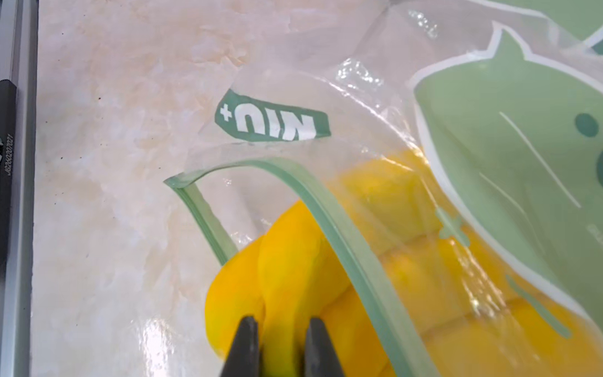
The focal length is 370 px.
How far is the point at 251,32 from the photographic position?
34.0 cm

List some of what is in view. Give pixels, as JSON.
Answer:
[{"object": "banana", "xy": [292, 269]}, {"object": "bag", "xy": [541, 183]}]

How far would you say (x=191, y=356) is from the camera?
0.717 ft

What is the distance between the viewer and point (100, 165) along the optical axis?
295 mm

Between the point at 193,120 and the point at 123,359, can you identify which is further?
the point at 193,120

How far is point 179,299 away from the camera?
23.4 centimetres

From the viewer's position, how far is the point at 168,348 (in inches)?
8.77

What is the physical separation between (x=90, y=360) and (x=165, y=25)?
0.290 m

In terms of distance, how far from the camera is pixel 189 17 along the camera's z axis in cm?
36.8

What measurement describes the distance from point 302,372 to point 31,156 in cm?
33.2

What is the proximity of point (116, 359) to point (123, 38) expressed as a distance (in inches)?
11.48

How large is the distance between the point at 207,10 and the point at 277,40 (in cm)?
10.0

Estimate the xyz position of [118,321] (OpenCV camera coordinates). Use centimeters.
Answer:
(-11.1, 7.4, 23.5)

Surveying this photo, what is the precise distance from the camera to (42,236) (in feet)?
0.894

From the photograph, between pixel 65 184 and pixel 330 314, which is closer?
pixel 330 314

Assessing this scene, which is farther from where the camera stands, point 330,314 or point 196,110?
point 196,110

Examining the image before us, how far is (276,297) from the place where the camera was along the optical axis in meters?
0.101

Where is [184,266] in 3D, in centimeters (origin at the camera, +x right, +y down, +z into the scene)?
(-7.5, 4.4, 24.3)
